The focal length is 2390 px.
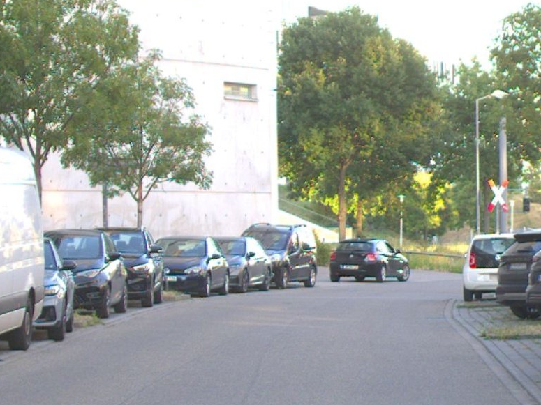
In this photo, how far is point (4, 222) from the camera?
90.7 feet

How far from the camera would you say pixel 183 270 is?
56.9 metres

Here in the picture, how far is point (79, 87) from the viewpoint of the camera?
123 feet

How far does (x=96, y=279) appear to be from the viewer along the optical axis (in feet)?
118

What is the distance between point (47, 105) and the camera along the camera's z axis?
3796 cm

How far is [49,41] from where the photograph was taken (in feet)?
124

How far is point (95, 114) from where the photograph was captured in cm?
3923

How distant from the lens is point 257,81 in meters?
76.9

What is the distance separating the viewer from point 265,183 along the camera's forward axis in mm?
76610
